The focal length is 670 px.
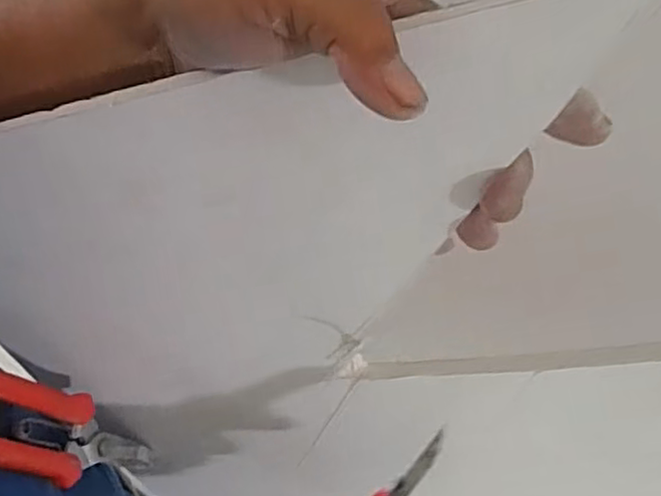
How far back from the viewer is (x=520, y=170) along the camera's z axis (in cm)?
24.5

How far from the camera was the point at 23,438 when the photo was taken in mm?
349

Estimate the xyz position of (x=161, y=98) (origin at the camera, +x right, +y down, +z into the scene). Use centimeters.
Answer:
(-6.5, -5.6, 25.6)

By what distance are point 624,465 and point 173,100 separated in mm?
297

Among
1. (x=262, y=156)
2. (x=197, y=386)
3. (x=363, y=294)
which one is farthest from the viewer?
(x=197, y=386)

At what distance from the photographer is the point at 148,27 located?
0.258 m

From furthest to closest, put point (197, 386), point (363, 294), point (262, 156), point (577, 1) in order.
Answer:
point (197, 386), point (363, 294), point (262, 156), point (577, 1)

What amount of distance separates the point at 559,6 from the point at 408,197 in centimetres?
8.4

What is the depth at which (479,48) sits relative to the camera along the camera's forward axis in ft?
0.722

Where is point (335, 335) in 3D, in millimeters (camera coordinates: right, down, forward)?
(2, 45, 332)

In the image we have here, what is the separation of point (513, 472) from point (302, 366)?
142mm

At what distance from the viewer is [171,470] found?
47.3cm

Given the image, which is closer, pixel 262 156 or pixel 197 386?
pixel 262 156

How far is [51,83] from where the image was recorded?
290mm

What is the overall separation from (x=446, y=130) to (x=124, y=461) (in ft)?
1.056

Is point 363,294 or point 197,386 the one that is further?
point 197,386

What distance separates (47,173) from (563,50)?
0.213 m

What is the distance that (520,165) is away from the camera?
0.802ft

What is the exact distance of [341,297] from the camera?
0.310 m

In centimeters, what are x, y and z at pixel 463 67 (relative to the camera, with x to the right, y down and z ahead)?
(4.3, -5.8, 22.5)

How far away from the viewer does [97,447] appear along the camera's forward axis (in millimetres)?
405

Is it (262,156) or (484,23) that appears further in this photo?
(262,156)

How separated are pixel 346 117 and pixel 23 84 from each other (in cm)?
15.5
